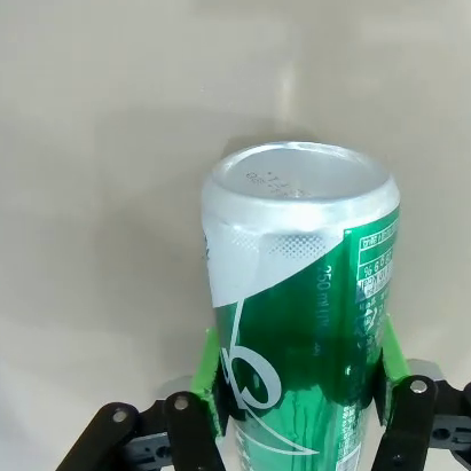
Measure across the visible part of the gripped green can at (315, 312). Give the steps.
Actual size ≈ 4.6 cm
Edge pixels: (214, 312), (385, 312)
Apparent size = 385 - 214 = 171 px
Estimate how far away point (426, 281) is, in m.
0.15
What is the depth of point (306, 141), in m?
0.13
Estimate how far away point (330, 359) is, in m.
0.10
